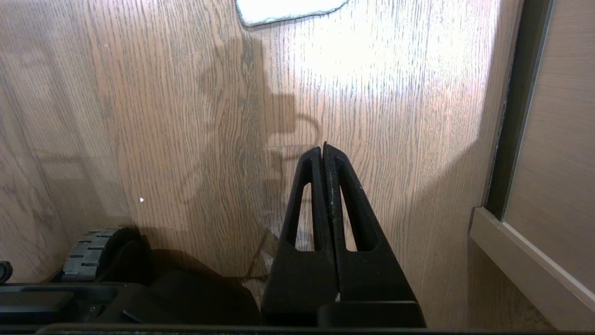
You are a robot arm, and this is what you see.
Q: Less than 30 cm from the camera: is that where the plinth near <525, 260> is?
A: nope
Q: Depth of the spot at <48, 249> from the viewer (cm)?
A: 55.6 cm
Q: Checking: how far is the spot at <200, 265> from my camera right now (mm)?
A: 562 mm
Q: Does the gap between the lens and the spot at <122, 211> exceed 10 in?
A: yep
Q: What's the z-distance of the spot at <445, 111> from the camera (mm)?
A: 464 mm
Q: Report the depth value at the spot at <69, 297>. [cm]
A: 34.6 cm
